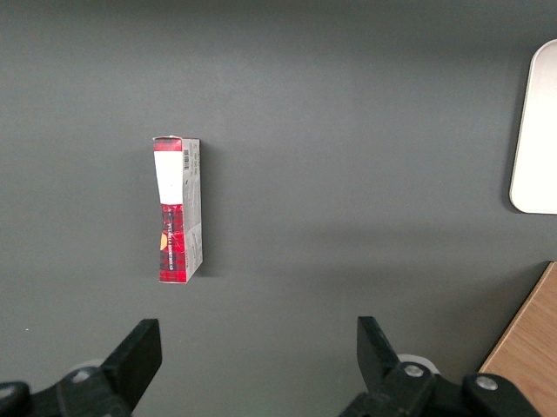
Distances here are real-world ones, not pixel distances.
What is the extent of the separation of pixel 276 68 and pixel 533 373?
0.60m

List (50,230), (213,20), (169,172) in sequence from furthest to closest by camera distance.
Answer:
(50,230) > (213,20) > (169,172)

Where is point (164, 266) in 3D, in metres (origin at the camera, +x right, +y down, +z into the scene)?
(-0.167, 0.076, 0.482)

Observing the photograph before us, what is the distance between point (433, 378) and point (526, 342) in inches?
22.83

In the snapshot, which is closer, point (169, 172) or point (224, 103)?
point (169, 172)

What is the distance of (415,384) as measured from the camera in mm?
90

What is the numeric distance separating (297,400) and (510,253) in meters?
0.46

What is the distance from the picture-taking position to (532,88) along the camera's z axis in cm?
51.0

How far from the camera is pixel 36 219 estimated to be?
0.56 m

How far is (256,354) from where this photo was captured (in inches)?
23.89

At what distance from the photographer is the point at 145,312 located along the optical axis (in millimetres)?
605

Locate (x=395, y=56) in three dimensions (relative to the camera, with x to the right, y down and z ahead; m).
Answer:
(0.172, -0.235, 0.505)

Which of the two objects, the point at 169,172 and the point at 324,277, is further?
the point at 324,277

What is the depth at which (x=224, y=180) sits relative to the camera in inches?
21.48

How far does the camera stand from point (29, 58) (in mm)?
508

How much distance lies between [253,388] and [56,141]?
0.54 metres

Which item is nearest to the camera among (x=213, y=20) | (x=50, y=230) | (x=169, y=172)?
(x=169, y=172)

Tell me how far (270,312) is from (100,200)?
34.1 centimetres

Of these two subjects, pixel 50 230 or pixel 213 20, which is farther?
pixel 50 230

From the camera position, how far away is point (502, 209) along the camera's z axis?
0.55 m

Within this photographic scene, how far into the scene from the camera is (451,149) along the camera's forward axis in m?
0.53

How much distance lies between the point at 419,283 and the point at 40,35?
716mm

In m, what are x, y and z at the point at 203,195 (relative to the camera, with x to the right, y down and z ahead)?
(-0.127, -0.028, 0.551)
